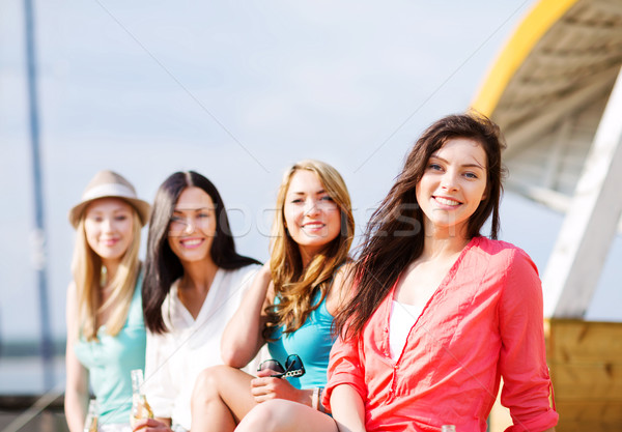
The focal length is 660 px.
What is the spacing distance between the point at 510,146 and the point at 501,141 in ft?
21.3

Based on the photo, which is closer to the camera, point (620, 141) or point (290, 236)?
point (290, 236)

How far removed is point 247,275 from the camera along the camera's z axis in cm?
308

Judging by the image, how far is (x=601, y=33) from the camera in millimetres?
5785

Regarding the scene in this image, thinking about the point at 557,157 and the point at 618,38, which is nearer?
the point at 618,38

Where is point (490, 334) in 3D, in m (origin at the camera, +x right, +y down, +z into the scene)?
(0.53, 0.34, 1.92)

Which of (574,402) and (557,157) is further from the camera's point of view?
(557,157)

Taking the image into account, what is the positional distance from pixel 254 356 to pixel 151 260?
77 centimetres

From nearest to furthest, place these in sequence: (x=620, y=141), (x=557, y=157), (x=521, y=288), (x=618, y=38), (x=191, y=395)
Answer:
(x=521, y=288)
(x=191, y=395)
(x=620, y=141)
(x=618, y=38)
(x=557, y=157)

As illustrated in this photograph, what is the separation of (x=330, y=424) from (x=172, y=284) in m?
1.47

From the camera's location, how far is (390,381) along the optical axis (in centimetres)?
198

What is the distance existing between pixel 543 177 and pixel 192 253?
825cm

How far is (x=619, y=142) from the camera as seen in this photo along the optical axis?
133 inches

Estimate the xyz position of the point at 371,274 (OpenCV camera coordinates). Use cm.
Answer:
(21, 20, 222)

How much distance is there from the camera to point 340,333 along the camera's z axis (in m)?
2.19

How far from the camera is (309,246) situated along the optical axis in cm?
276

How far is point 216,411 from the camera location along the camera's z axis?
8.19 ft

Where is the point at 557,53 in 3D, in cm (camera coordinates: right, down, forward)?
(223, -147, 593)

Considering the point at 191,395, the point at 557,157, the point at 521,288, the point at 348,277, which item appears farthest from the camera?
the point at 557,157

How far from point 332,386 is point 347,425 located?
7.0 inches

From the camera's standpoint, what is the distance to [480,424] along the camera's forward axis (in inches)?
75.9

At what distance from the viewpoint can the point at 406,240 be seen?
2.23m

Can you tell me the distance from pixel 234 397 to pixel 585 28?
456cm
